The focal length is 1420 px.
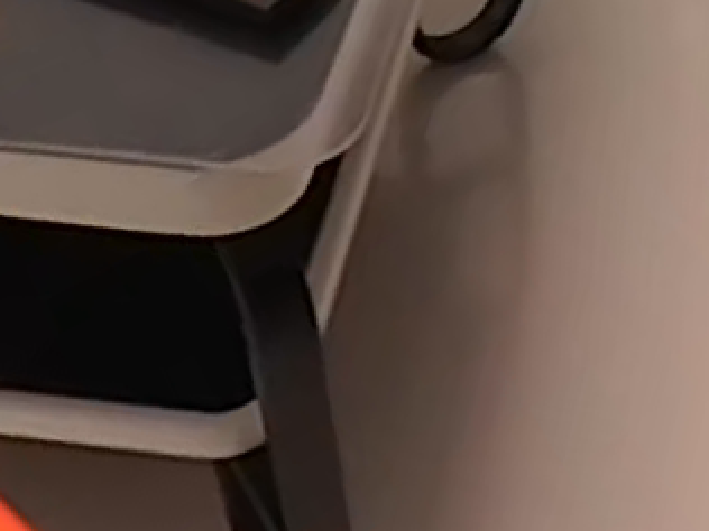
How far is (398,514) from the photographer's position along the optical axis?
148.5 cm

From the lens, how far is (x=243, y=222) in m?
0.581

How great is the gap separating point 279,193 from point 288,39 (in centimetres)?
6.3

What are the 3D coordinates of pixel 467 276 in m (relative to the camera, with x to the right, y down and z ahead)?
(0.112, 0.011, 1.403)

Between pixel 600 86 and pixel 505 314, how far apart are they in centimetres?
99.7

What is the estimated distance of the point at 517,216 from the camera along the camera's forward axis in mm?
1397

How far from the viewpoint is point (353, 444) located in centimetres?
145.8

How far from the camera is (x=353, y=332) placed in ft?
4.610

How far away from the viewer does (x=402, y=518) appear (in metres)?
1.491

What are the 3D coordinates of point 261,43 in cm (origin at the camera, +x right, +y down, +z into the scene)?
(-3.7, -9.0, 57.5)

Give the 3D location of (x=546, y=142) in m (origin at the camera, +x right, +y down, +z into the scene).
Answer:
(0.340, -0.218, 2.501)

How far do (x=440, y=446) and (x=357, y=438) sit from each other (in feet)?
0.302

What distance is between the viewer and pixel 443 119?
1.305 m

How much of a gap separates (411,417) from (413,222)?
22.1 cm

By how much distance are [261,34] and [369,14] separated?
0.175 ft

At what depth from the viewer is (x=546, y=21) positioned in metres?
2.244

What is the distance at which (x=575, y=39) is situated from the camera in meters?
2.256
